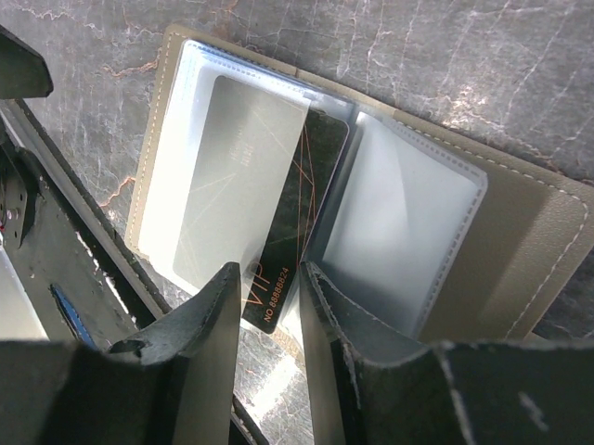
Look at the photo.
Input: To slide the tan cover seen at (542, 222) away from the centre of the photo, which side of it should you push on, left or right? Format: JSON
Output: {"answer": "left"}
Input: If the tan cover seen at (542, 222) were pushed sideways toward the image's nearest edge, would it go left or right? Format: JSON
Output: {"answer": "right"}
